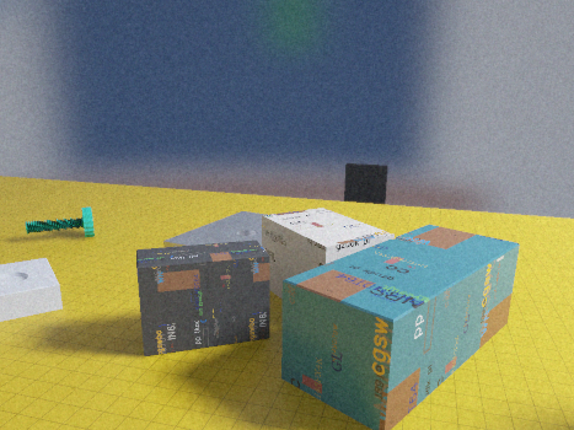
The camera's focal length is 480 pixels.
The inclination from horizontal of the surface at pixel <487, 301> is 90 degrees.
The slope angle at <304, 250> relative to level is 90 degrees.
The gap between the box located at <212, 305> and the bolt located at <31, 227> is 20.4 centimetres.
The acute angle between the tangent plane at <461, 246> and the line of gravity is 90 degrees.
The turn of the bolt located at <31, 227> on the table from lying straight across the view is 24 degrees.
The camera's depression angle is 14 degrees.
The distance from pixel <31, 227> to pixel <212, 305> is 26.7 centimetres.
